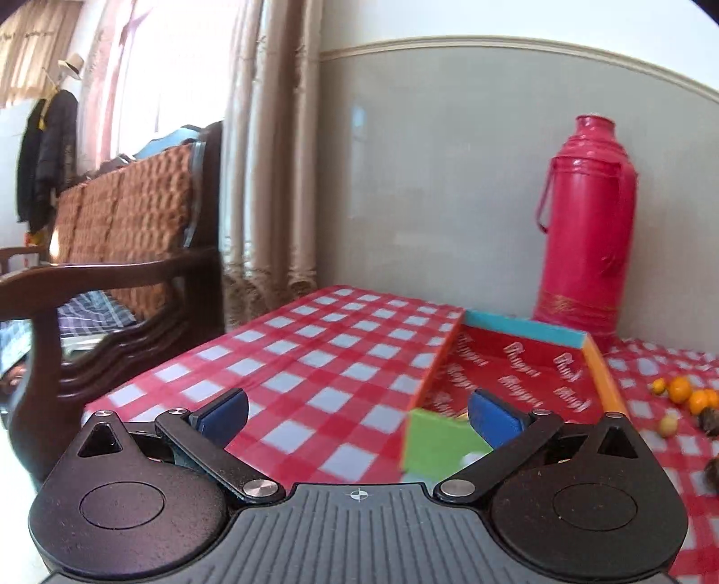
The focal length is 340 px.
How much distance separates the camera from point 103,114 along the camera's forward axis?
3.685 ft

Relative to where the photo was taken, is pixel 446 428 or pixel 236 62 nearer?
pixel 446 428

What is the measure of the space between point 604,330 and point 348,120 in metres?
0.621

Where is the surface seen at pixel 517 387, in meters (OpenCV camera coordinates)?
(0.174, 0.083, 0.333)

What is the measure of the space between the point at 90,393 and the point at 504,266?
80.9 centimetres

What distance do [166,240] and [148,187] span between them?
232mm

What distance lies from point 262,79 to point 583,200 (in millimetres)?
603

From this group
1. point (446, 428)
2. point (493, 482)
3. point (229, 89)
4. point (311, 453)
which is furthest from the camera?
point (229, 89)

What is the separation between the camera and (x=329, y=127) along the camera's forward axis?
0.654 metres

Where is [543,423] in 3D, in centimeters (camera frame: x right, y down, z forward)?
(5.4, 3.3, 8.4)

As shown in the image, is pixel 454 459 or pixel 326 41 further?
pixel 326 41

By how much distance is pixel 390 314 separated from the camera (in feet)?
1.766

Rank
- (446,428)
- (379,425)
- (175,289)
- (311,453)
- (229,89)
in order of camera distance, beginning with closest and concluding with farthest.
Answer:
(446,428)
(311,453)
(379,425)
(229,89)
(175,289)

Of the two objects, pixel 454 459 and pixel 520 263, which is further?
pixel 520 263

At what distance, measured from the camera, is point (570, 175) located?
0.371m

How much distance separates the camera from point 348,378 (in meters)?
0.344

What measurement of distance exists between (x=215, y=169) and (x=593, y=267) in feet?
2.527

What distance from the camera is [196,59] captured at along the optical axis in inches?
34.36

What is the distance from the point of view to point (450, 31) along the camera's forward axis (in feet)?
1.580

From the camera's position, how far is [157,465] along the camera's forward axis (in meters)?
0.061

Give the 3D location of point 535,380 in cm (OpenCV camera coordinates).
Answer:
(20.4, 8.1, 34.6)

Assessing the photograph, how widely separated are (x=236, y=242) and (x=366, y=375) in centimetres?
43.2

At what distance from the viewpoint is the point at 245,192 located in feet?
1.971
